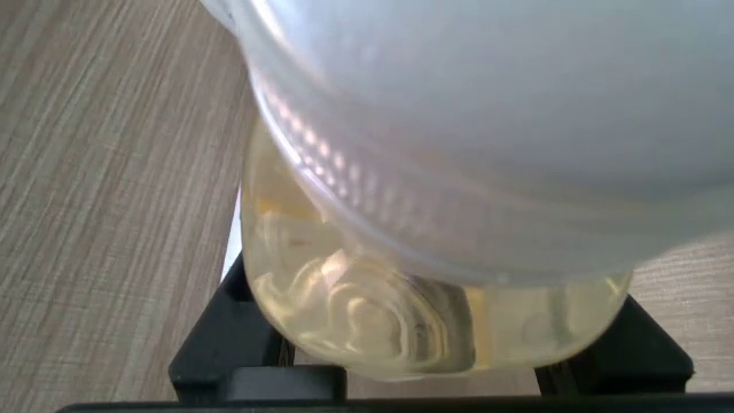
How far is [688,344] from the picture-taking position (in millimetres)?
230

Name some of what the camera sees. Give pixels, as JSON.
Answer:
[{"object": "bottle", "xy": [400, 310]}]
